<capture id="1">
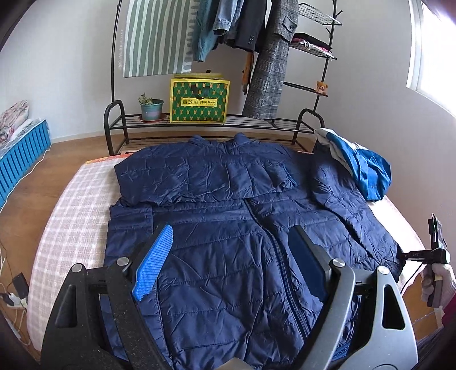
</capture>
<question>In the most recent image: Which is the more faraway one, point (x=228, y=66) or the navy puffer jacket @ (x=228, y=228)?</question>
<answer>Point (x=228, y=66)</answer>
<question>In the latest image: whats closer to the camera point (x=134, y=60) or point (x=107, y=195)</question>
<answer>Point (x=107, y=195)</answer>
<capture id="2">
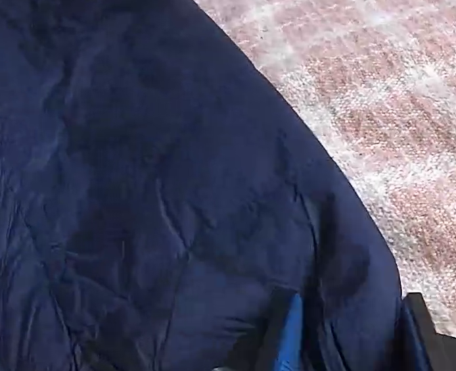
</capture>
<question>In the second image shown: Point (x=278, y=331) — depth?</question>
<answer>9.4 cm</answer>
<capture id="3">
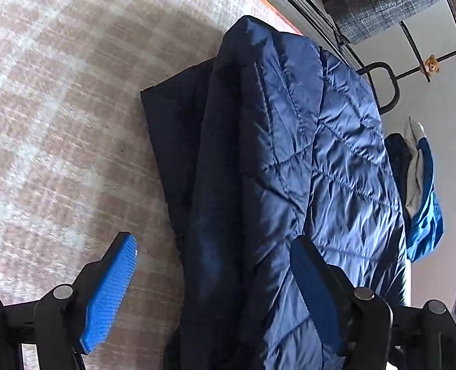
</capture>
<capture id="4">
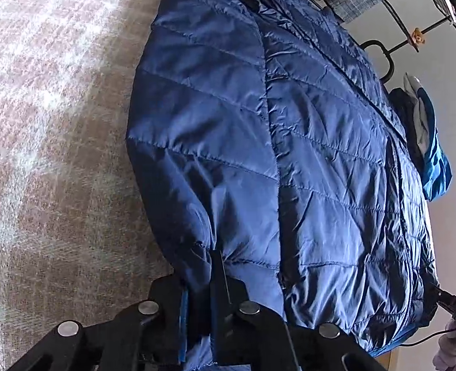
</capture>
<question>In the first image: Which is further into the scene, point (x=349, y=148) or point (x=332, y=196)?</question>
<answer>Point (x=349, y=148)</answer>
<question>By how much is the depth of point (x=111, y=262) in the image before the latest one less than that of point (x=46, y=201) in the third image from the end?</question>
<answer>8.7 cm</answer>
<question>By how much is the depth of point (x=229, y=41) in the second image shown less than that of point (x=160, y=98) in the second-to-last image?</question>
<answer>2.7 cm</answer>
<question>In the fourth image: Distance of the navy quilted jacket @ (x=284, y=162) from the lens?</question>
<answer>19.8 cm</answer>
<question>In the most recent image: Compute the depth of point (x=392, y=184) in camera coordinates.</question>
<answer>27.3 cm</answer>
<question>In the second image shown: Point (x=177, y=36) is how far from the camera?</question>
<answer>18.7 cm</answer>
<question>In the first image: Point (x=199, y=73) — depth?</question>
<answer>90.9 cm</answer>
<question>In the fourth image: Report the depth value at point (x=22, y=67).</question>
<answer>12.3 cm</answer>
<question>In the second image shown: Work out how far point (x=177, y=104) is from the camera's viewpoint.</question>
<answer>16.6 cm</answer>
